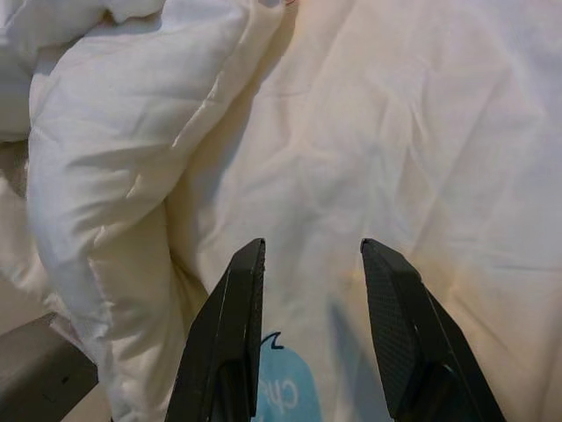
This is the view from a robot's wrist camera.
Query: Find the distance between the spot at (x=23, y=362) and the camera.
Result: 10.8 in
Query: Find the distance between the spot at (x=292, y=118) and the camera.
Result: 6.6 in
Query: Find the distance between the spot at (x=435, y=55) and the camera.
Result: 5.7 in
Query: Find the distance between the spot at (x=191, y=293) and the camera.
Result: 7.4 in
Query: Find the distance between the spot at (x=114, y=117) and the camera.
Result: 6.1 in
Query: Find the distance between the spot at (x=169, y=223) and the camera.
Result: 7.5 in
